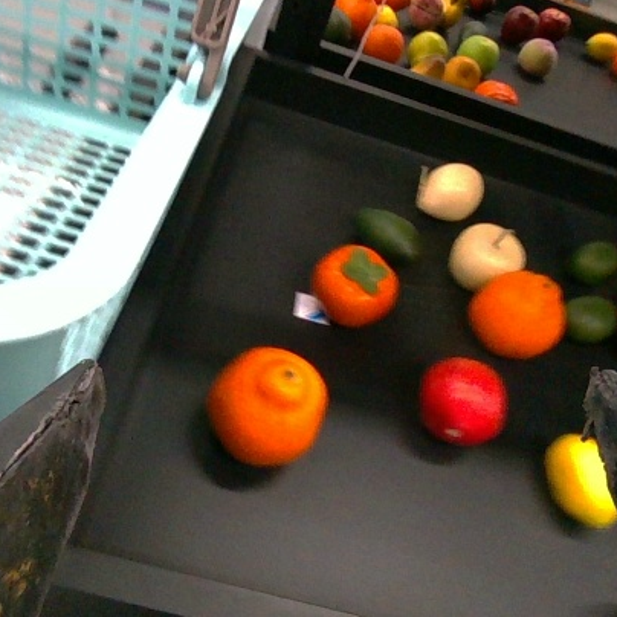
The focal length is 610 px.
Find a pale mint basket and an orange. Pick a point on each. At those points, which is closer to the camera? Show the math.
Pale mint basket: at (3, 129), depth ≈ 46.3 cm
Orange: at (515, 312), depth ≈ 63.6 cm
Compare the depths: 46.3 < 63.6
Closer to the camera: pale mint basket
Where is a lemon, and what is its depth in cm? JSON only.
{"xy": [604, 45], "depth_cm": 153.2}
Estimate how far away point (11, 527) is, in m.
0.073
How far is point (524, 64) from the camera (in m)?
1.340
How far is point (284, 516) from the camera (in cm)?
47.7
